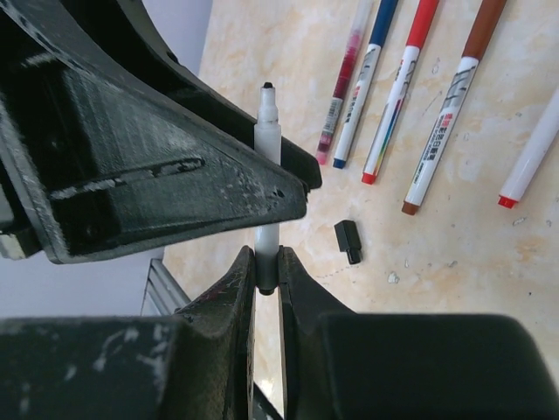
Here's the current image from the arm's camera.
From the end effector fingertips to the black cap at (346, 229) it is 125 millimeters.
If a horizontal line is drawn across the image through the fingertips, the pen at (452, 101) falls above it.
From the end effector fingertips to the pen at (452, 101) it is 150 millimeters.
